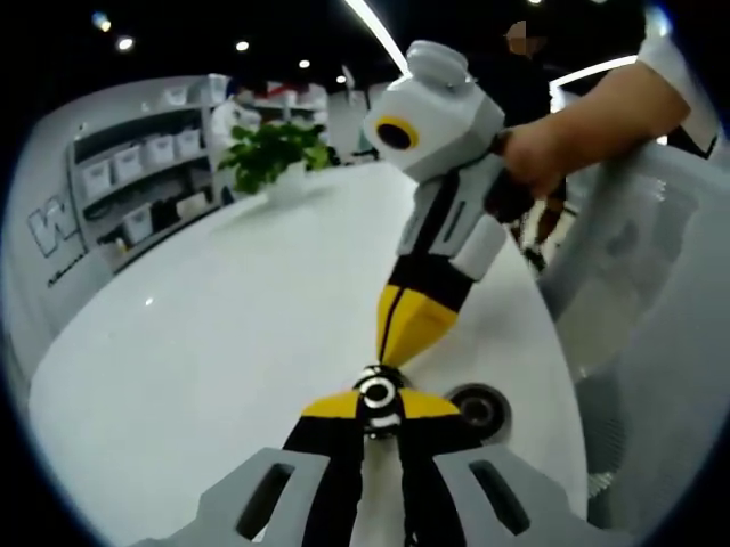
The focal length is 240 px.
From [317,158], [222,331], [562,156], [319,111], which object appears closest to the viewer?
[562,156]

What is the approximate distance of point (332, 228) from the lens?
426mm

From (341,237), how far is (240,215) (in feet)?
1.817

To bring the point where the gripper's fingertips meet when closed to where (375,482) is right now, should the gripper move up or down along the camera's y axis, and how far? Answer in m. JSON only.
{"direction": "down", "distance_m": 0.046}

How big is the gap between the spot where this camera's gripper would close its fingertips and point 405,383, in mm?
22

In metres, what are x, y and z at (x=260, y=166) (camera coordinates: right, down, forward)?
(-0.334, -0.338, 0.608)

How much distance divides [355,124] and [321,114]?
0.802 meters

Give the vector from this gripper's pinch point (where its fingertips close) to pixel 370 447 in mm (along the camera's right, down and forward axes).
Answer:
(-5, 35, -3)

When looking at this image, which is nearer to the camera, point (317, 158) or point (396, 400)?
point (396, 400)

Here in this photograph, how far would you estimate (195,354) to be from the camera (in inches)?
7.29

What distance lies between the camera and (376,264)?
0.948ft

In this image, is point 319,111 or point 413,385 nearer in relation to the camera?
point 413,385

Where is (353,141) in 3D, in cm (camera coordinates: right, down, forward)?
(-40.1, -274.6, 423.1)

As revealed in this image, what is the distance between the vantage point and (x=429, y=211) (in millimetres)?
152

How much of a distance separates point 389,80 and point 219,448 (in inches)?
217.66

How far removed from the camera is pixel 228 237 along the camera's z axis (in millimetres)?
514

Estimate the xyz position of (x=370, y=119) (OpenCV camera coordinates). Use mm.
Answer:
(-2, -98, 124)

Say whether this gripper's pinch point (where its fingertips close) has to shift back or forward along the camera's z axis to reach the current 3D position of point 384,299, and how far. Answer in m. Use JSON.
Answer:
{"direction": "forward", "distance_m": 0.039}

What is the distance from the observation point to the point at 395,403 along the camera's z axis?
0.366ft

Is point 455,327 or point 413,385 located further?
point 455,327

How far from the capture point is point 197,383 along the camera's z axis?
15.5 centimetres

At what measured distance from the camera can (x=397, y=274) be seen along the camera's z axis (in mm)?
157

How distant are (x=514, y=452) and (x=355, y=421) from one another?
0.312 feet

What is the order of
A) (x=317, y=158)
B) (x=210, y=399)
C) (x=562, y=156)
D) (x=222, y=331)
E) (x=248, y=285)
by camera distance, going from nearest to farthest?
1. (x=562, y=156)
2. (x=210, y=399)
3. (x=222, y=331)
4. (x=248, y=285)
5. (x=317, y=158)

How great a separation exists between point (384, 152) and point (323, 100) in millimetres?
4676

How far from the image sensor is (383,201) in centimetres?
55.8

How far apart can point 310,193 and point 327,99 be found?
450.0cm
